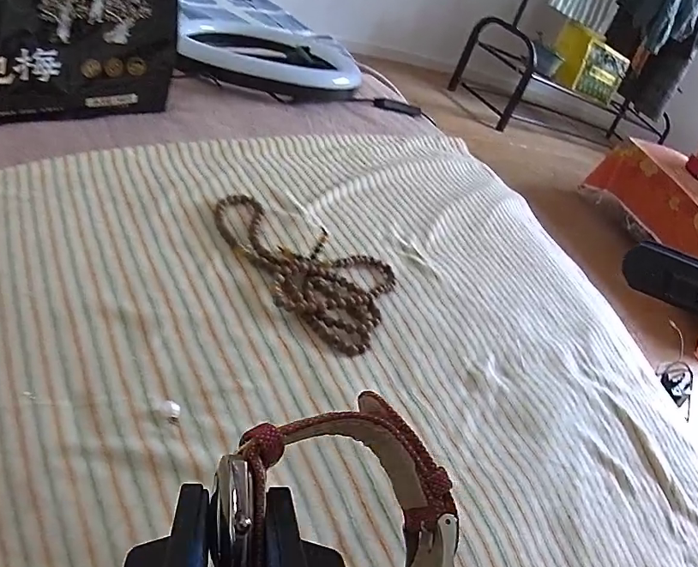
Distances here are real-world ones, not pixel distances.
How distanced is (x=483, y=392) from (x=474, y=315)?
0.234 ft

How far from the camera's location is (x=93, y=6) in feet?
1.23

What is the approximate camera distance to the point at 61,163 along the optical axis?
1.137 ft

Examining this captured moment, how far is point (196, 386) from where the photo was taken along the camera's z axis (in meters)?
0.26

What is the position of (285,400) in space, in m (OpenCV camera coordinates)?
(-0.033, 0.061, 0.272)

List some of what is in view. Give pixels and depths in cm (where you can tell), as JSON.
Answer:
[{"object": "bead necklace", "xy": [315, 280]}, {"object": "wristwatch", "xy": [335, 503], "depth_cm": 24.0}]

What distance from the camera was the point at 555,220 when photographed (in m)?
1.49

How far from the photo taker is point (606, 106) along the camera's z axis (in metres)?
2.24

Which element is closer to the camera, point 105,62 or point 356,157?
point 105,62

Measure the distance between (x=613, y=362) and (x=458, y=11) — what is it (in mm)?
2108

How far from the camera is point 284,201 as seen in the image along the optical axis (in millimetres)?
400

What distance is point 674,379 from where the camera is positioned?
880 millimetres

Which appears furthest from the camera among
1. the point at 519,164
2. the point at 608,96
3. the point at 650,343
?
the point at 608,96

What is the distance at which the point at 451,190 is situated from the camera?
524 millimetres

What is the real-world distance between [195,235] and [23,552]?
9.04 inches

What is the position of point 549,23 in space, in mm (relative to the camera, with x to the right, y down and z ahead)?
(933, -1156, 2026)

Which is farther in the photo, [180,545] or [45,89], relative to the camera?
[45,89]

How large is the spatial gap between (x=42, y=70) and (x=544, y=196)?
4.963ft
